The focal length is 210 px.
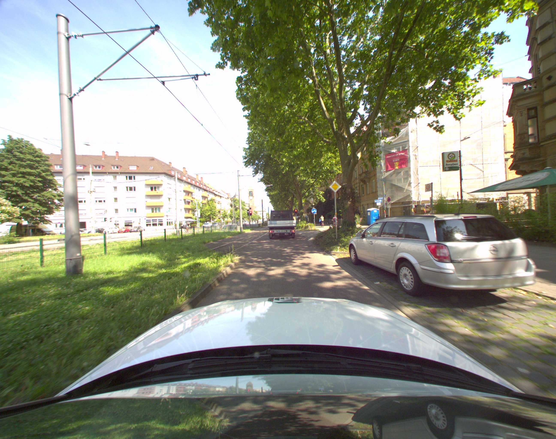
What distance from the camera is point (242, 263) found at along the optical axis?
7.16 meters

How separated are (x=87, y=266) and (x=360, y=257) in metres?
8.74

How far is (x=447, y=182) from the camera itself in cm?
2583

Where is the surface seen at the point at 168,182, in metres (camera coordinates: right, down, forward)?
(-32.27, -10.01, 59.26)

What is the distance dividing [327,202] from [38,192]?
51393 millimetres

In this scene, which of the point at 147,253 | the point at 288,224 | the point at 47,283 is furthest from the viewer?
the point at 288,224

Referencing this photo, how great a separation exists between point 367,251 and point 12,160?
53.7m

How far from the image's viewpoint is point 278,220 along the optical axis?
17562 mm

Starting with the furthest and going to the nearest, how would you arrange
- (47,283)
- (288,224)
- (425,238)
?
(288,224)
(47,283)
(425,238)

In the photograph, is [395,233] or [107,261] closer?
[395,233]

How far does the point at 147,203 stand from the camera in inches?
2154

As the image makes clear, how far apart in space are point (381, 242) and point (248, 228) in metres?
30.1

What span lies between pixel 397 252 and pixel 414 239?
48 centimetres

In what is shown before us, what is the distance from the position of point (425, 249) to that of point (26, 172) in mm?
52321

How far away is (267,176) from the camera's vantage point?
1206 inches

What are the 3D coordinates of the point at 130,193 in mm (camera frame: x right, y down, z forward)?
(-39816, -6536, 54611)

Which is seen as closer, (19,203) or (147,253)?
(147,253)

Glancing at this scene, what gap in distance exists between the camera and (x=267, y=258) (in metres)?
8.05

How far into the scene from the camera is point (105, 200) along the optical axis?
53368 mm

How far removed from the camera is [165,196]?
56828 mm

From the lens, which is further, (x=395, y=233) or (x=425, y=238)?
(x=395, y=233)

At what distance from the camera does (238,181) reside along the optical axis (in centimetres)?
2573

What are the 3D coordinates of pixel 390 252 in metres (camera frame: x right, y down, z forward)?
(2.33, 0.73, 4.49)
